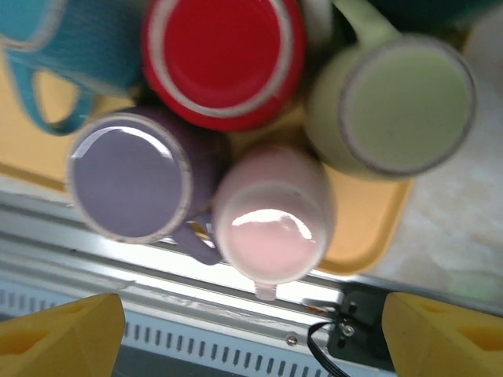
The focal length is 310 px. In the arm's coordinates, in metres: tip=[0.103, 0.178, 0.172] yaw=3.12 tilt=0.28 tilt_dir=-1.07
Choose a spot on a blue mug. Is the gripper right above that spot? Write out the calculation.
Blue mug: pixel (84, 41)
Where the gripper would land: (268, 243)
Error right in the picture: about -0.094 m
Error up in the picture: about 0.097 m
Picture right, in the arm's axes = (cos(yaw), sin(yaw)) = (cos(3.12), sin(3.12)) = (-1.000, 0.022)
Picture up, in the arm's axes = (-sin(yaw), cos(yaw)) = (-0.022, -1.000)
Move = error right * picture right + error up * picture up = -0.094 * (-1.000, 0.022) + 0.097 * (-0.022, -1.000) = (0.092, -0.099) m
New position = tip + move = (0.103, 0.178) + (0.092, -0.099) = (0.195, 0.079) m
Length of the move = sqrt(0.092^2 + (-0.099)^2) = 0.135 m
Lined up (within 0.02 m)? 0.135 >= 0.02, so no
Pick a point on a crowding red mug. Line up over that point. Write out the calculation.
Crowding red mug: pixel (224, 59)
Where the gripper would land: (268, 243)
Error right in the picture: about -0.024 m
Error up in the picture: about 0.087 m
Picture right, in the arm's axes = (cos(yaw), sin(yaw)) = (cos(3.12), sin(3.12)) = (-1.000, 0.022)
Picture up, in the arm's axes = (-sin(yaw), cos(yaw)) = (-0.022, -1.000)
Move = error right * picture right + error up * picture up = -0.024 * (-1.000, 0.022) + 0.087 * (-0.022, -1.000) = (0.022, -0.088) m
New position = tip + move = (0.103, 0.178) + (0.022, -0.088) = (0.125, 0.090) m
Length of the move = sqrt(0.022^2 + (-0.088)^2) = 0.091 m
Lined up before moving (within 0.02 m)? 0.091 >= 0.02, so no
